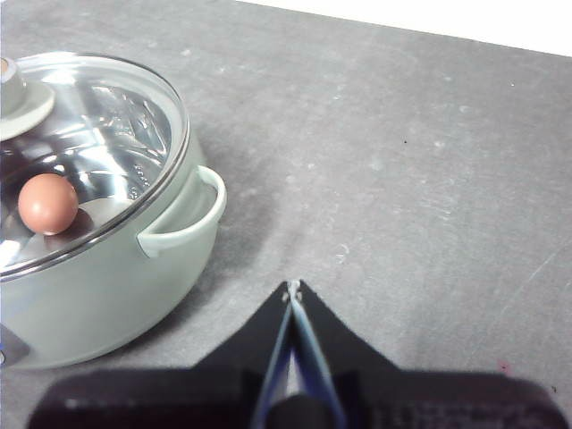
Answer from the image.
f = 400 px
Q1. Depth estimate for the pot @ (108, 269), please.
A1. 25.2 centimeters

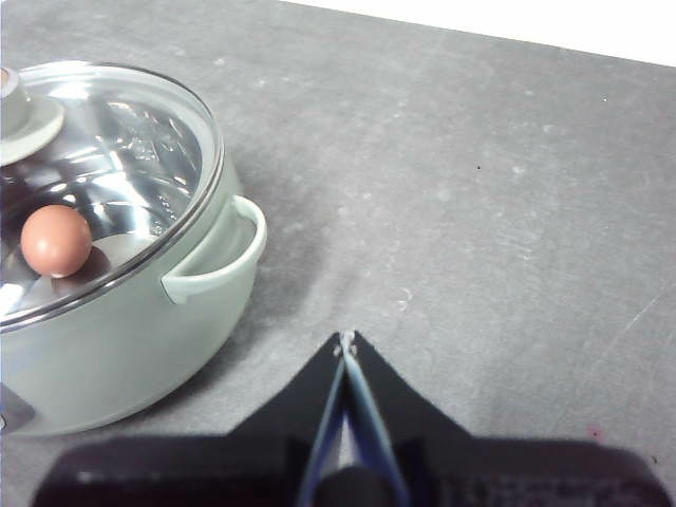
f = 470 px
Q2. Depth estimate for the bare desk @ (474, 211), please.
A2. 44.9 centimeters

